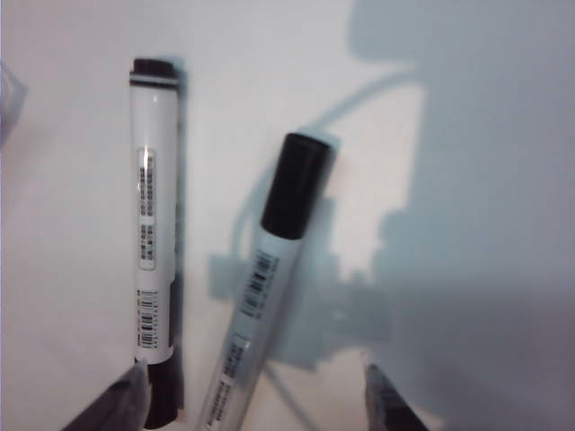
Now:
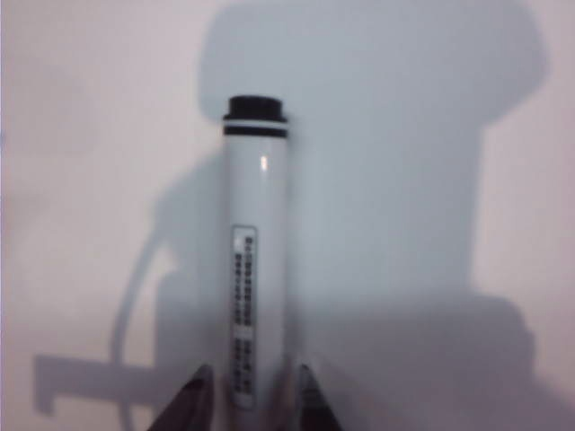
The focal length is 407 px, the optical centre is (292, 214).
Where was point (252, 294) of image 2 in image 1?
[152, 195]
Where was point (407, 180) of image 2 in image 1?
[267, 124]
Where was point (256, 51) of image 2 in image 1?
[171, 23]
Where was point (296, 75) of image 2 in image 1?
[196, 42]
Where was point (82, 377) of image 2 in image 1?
[74, 249]
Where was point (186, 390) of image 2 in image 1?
on the gripper
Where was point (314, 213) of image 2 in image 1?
[208, 145]
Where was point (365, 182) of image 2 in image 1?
[240, 124]
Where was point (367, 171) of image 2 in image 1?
[241, 116]
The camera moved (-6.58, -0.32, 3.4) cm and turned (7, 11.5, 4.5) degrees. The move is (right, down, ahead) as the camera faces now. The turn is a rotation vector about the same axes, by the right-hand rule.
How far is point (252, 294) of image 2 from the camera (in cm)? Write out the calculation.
In image 1: (152, 195)
Lens distortion: small
Without the rotation = (152, 195) rotated by (-7, -11.5, -4.5) degrees = (53, 261)
Parallax in x = 53 - 252 = -199 px
Pixels from centre = 53 - 292 = -239 px
Depth = (focal length * move right - pixels from centre * move ahead) / parallax = (407 * (-6.58) - (-239) * 3.4) / (-199) = (-2678.06 - (-812.6)) / (-199) = -1865.46 / (-199) = 9.4 cm
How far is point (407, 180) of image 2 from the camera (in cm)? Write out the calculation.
In image 1: (267, 124)
Lens distortion: small
Without the rotation = (267, 124) rotated by (-7, -11.5, -4.5) degrees = (179, 178)
Parallax in x = 179 - 407 = -228 px
Pixels from centre = 179 - 292 = -113 px
Depth = (focal length * move right - pixels from centre * move ahead) / parallax = (407 * (-6.58) - (-113) * 3.4) / (-228) = (-2678.06 - (-384.2)) / (-228) = -2293.86 / (-228) = 10.1 cm
